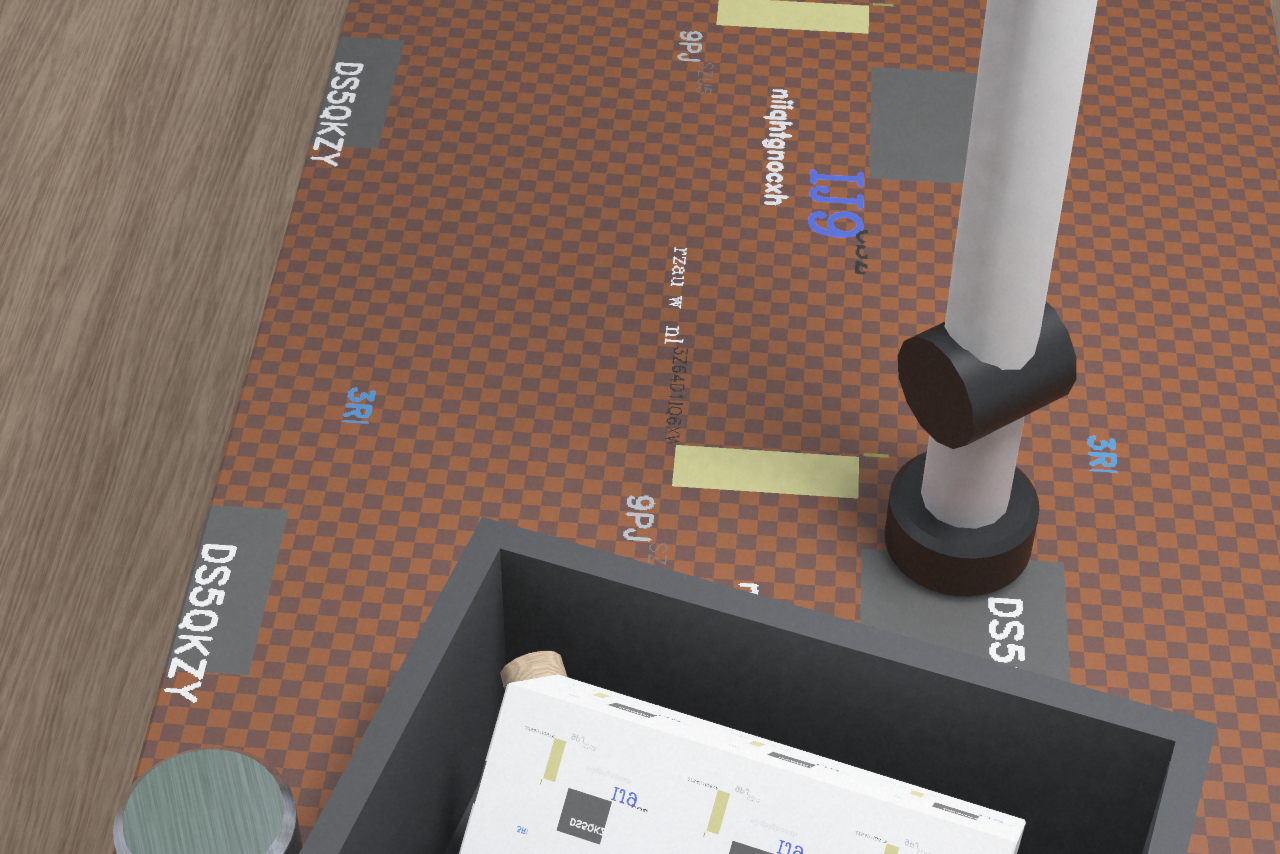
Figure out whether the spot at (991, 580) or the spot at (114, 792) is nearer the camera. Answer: the spot at (991, 580)
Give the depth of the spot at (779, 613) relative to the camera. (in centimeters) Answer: ~91.5cm
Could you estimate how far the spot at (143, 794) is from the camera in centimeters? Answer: ~85.1cm
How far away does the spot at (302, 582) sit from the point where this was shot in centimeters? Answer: ~107.8cm
